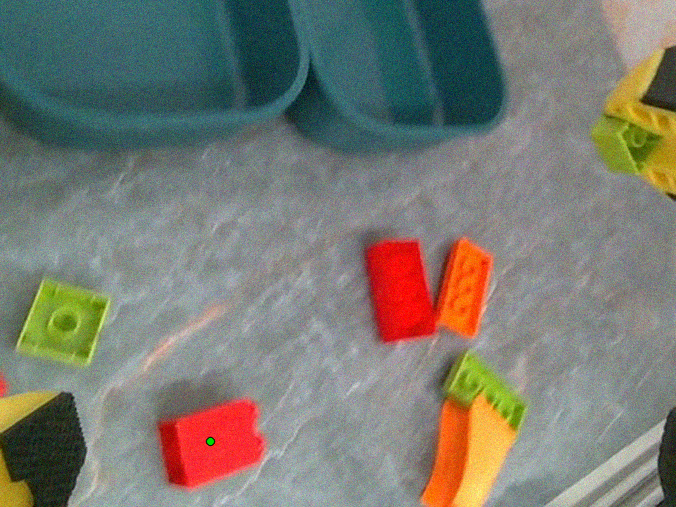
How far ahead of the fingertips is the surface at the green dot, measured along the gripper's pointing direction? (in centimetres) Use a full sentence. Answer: The axial distance from the jaws to the surface at the green dot is 13.5 cm.
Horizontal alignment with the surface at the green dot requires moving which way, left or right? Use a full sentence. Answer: Compared with the jaws, the surface at the green dot is off to the left.
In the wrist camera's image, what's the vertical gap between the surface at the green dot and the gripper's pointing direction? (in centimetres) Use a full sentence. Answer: Viewed through the wrist-mounted camera, the surface at the green dot is displaced vertically from the gripper's boresight by 15.5 cm down.
